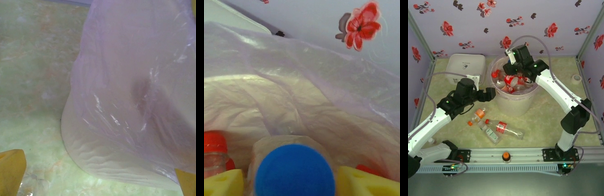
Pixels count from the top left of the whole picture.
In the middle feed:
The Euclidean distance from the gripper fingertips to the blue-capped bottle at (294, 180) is 16 millimetres.
